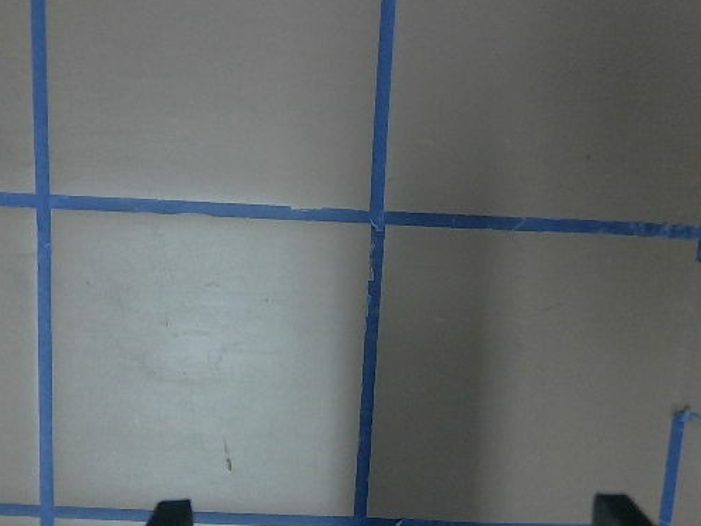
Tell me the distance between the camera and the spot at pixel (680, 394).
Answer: 50.4 cm
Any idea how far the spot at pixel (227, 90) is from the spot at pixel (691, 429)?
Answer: 43.3 cm
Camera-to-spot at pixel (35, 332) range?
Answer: 47.8 cm
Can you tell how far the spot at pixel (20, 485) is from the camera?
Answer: 49.3 cm
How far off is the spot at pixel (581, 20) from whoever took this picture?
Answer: 46.4 cm
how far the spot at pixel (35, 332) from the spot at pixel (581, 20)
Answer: 45.2 cm
